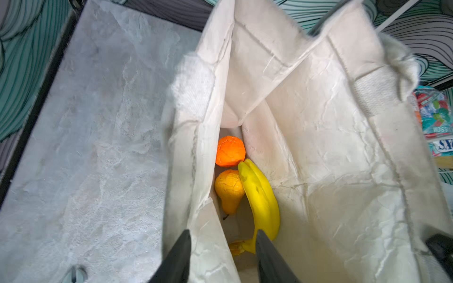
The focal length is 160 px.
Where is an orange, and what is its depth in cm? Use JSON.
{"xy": [230, 147], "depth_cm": 32.8}
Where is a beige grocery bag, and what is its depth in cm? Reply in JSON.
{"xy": [312, 93], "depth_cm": 19.1}
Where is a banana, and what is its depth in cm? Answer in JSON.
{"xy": [255, 183], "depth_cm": 28.1}
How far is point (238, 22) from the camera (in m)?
0.129
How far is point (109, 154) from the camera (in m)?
0.311
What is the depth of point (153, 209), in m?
0.311
